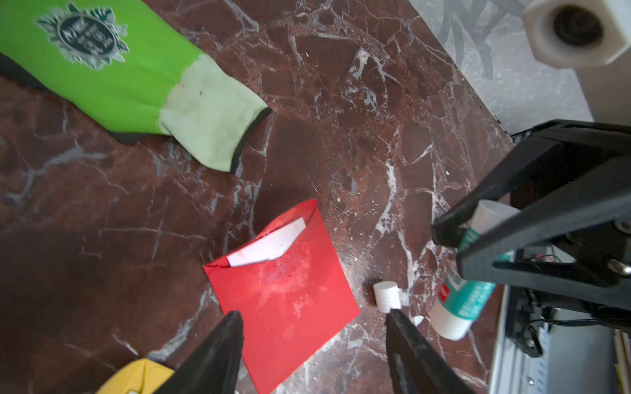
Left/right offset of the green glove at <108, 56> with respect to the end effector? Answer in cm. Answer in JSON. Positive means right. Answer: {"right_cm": -14.6}
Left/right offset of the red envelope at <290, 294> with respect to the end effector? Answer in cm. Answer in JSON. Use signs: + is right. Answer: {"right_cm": -2.1}
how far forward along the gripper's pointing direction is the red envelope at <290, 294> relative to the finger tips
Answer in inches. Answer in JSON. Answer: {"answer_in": 3.0}
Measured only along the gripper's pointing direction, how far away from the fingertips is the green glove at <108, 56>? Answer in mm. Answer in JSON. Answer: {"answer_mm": 120}
